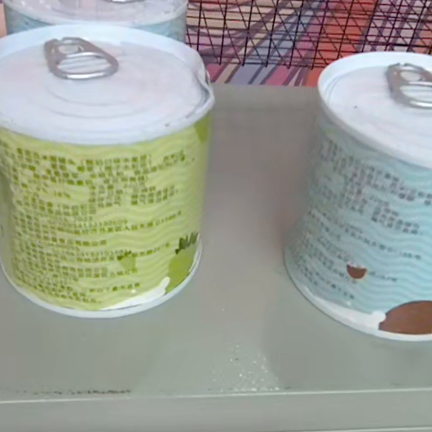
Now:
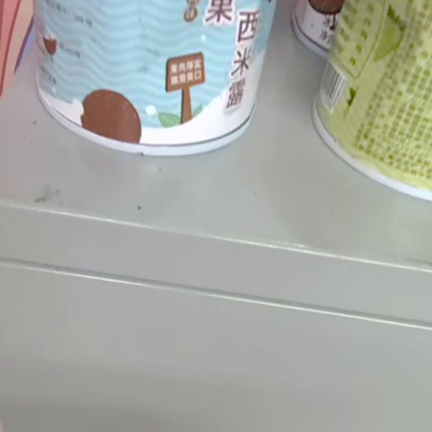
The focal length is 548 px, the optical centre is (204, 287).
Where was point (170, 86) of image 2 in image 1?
out of view
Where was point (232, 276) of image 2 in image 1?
out of view
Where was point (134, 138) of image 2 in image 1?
out of view
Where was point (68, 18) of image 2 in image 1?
out of view
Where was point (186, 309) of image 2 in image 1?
out of view
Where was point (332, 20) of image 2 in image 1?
hidden
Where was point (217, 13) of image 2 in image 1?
out of view
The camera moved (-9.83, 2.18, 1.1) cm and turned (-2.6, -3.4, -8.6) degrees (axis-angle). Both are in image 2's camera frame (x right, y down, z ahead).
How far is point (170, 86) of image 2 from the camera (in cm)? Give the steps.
In image 1: out of view, so can't triangulate
Estimated depth ≈ 15.4 cm
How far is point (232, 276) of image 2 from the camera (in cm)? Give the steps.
In image 1: out of view, so can't triangulate
Estimated depth ≈ 15.6 cm
